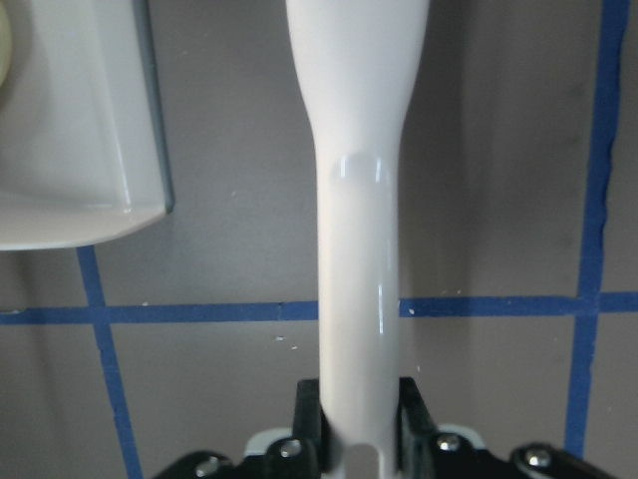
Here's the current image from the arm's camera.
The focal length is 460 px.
- distance camera the point at x=423, y=140
(in centimetres) Tell me briefly.
- Seen from the camera, the point at x=423, y=140 lies at a depth of 20 cm.
- What's the straight distance from the point at x=536, y=432 over to the point at x=20, y=23, in centimetres? Tell me briefly.
- The distance of the point at x=536, y=432 from the point at x=20, y=23 is about 31 cm.
- the depth at the point at x=20, y=23, in centimetres? Tell me briefly.
- Relative to the camera, the point at x=20, y=23 sits at a depth of 20 cm.
- What's the z-distance of the point at x=461, y=229 from the camera, in centimetres? Tell me briefly.
- Relative to the camera, the point at x=461, y=229 sits at a depth of 21 cm.
- How far is the point at x=423, y=140 from the point at x=624, y=378, in centimetres? Tell me briefly.
- The distance from the point at x=423, y=140 to the point at x=624, y=378 is 15 cm.
